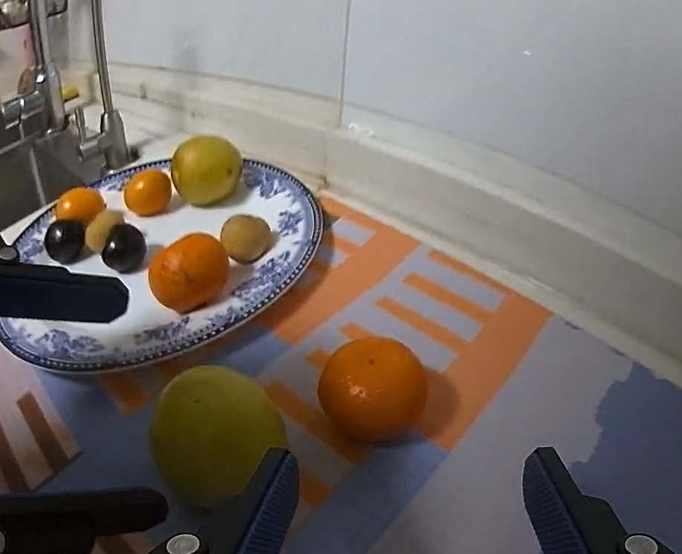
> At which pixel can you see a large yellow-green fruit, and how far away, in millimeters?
(218, 434), 127mm
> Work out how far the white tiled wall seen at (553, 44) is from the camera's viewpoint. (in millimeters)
195mm
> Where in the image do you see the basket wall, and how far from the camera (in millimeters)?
I can't find the basket wall in this picture.
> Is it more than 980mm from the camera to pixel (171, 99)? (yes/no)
no
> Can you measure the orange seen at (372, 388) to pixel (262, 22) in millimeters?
307mm
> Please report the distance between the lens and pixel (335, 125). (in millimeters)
319mm
